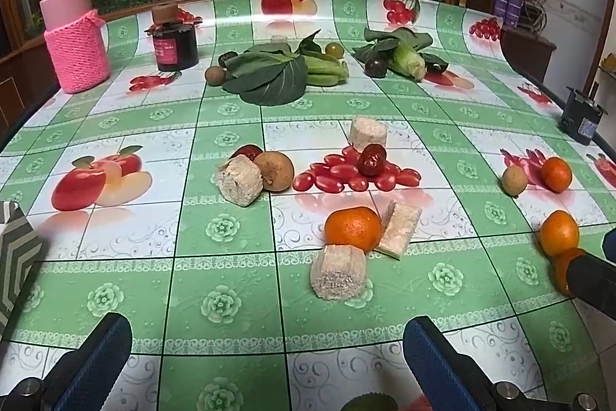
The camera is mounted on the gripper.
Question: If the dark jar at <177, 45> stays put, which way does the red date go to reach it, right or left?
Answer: Left

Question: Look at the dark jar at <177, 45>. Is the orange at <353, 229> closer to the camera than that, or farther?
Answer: Closer

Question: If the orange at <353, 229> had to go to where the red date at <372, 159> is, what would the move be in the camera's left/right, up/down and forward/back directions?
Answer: 3.0 centimeters right, then 4.9 centimeters up, then 5.7 centimeters forward

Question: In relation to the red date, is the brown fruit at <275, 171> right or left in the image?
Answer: Left

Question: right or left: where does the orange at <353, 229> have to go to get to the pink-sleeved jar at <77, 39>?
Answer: Left

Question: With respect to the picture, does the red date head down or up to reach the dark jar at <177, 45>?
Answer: Up

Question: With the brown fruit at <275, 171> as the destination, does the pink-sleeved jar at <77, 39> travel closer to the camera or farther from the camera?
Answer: Closer

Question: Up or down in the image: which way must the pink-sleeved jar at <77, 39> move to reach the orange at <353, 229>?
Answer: Down

